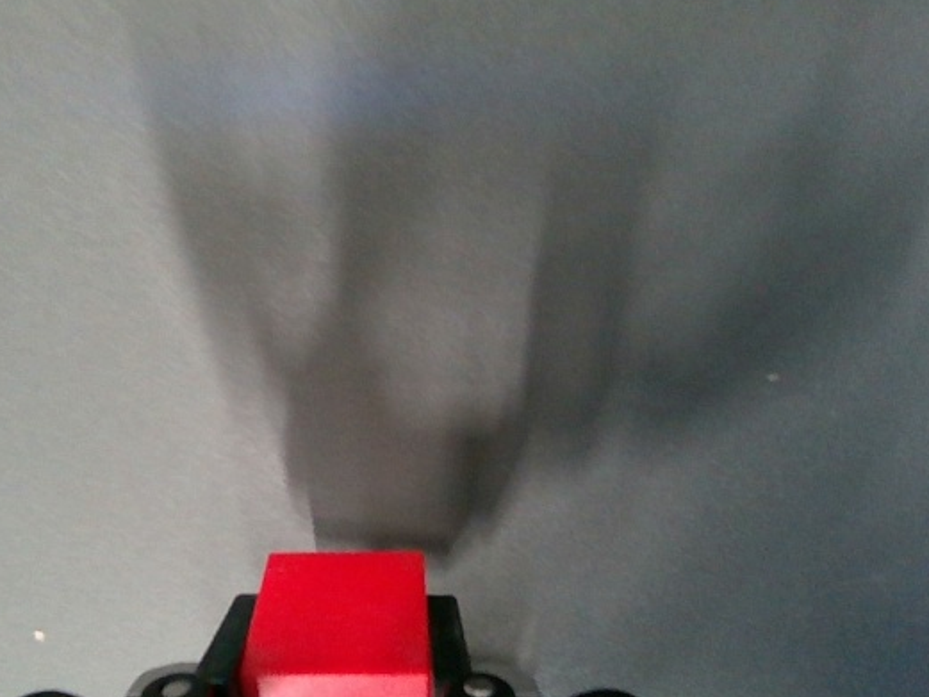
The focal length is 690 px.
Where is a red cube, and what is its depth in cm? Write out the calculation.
Location: (337, 676)
Endpoints: (241, 673), (430, 673)
Apparent size = 430 - 241 = 189 px
True size ~ 3.4 cm
Distance from the camera = focal length * true size / apparent size = 690 * 3.4 / 189 = 12.4 cm
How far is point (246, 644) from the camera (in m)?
0.129
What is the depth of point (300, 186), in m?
0.127
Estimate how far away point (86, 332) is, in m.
0.149
